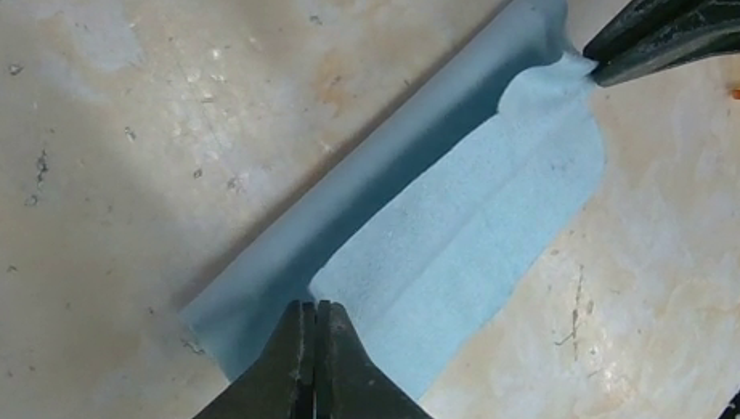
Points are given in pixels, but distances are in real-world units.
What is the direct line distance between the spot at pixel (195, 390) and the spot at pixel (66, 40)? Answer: Somewhere around 83 millimetres.
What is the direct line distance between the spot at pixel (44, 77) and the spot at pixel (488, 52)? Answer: Somewhere around 120 millimetres.
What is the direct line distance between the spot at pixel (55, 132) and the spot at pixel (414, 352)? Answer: Somewhere around 111 millimetres.
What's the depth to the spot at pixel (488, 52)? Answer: 201 millimetres or so.
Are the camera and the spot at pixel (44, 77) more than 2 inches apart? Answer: yes
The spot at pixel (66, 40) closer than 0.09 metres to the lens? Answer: no
